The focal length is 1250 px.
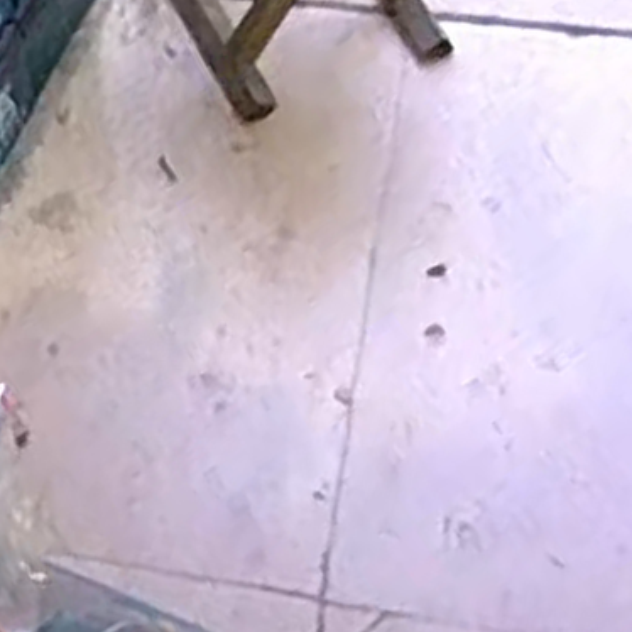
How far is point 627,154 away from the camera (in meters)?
1.09

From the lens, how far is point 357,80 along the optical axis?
1.14 m

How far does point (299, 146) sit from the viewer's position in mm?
1097

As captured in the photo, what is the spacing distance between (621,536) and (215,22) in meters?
0.57

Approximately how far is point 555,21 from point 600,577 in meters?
0.55

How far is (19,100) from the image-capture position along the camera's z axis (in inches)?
42.58

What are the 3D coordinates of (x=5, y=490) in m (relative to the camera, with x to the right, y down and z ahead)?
(-0.124, 0.070, 0.493)

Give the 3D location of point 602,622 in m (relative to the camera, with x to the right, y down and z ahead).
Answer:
(0.188, 0.203, 0.865)

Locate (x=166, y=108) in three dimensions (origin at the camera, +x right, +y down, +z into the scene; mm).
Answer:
(-136, -188, 1126)

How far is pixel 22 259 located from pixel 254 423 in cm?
24.6

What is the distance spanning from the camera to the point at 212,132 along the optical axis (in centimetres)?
111.2

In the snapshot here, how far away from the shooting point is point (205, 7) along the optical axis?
1.17m

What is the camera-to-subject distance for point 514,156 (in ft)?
3.60

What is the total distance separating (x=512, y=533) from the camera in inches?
35.33

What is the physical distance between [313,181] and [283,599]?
1.227 ft

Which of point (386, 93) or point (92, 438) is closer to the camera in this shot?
point (92, 438)

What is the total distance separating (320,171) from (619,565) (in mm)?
404

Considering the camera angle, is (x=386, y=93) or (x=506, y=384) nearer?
(x=506, y=384)

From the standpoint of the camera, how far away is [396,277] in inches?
39.86

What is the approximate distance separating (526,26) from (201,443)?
526 mm
